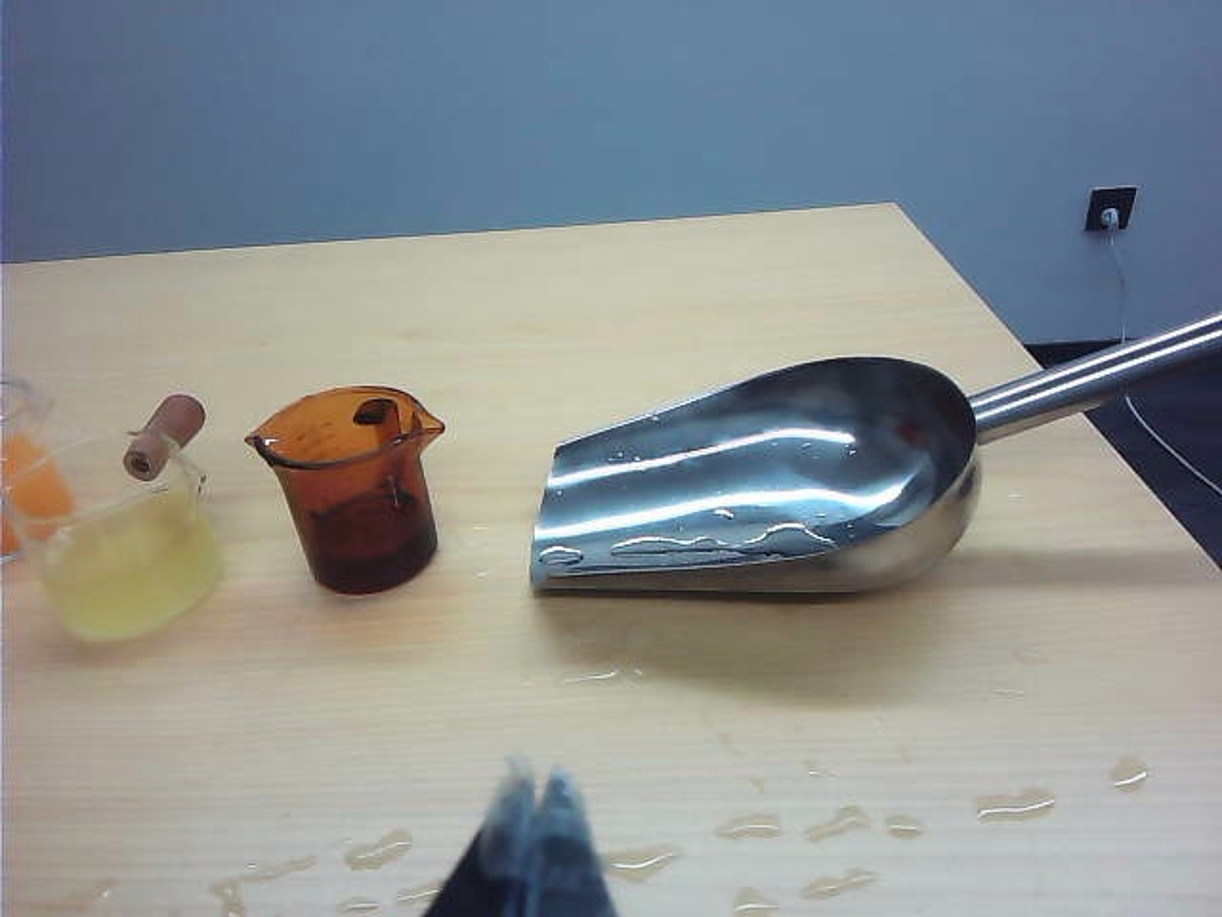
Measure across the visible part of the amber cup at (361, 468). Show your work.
True size ≈ 7.9 cm
Edge pixels: (323, 391), (415, 574)
Size in the image = √((415 - 323)² + (574 - 391)²) = 205 px
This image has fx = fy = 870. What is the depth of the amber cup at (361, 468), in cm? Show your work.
Depth = focal length × true size / size in the image = 870 × 7.9 / 205 = 33.5 cm
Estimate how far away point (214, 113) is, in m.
1.54
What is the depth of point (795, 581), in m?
0.28
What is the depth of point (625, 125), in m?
1.57
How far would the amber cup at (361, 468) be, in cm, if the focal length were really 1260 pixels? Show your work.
Depth = focal length × true size / size in the image = 1260 × 7.9 / 205 = 48.6 cm
